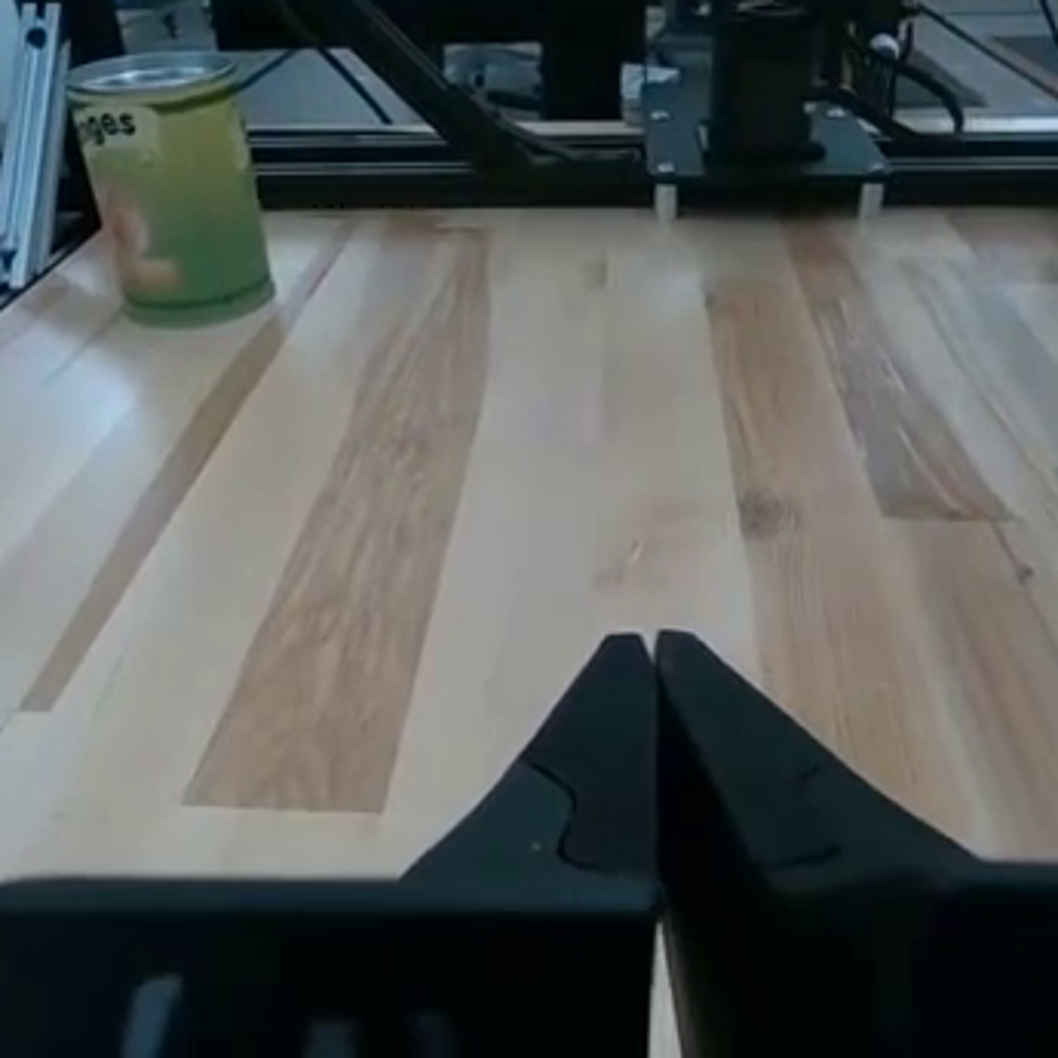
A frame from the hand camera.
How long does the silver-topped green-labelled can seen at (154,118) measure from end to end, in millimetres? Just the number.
109
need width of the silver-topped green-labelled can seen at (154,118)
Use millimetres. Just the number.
62
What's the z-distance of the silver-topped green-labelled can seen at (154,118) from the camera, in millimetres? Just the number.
386
